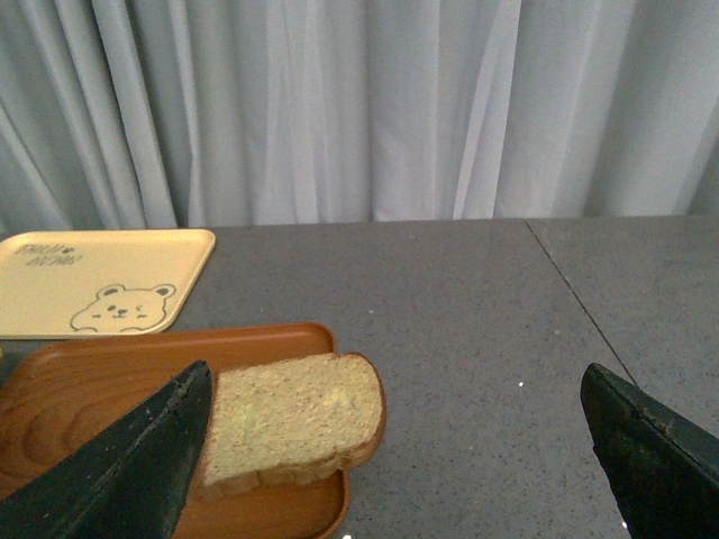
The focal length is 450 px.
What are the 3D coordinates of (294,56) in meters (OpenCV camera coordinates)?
(-0.079, -0.267, 0.545)

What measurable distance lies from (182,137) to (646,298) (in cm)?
63.3

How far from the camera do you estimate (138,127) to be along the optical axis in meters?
0.597

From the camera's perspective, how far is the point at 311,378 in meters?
0.382

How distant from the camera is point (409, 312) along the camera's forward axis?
1.655ft

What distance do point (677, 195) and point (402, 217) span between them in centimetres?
42.1

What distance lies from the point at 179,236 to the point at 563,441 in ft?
1.806

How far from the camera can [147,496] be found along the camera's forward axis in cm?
7.4

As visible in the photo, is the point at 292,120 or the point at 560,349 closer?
the point at 560,349

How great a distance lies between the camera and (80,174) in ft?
2.116

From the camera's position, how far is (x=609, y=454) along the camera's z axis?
0.089 meters

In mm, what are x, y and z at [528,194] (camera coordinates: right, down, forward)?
(251, -119, 663)

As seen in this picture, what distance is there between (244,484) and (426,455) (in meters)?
0.141

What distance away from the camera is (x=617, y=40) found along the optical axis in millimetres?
571

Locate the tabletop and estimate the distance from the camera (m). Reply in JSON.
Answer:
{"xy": [573, 302], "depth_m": 0.520}

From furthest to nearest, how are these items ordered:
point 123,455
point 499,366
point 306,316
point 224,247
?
point 224,247 > point 306,316 > point 499,366 > point 123,455

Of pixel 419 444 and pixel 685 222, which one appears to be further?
pixel 685 222

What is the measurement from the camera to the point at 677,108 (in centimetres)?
59.1
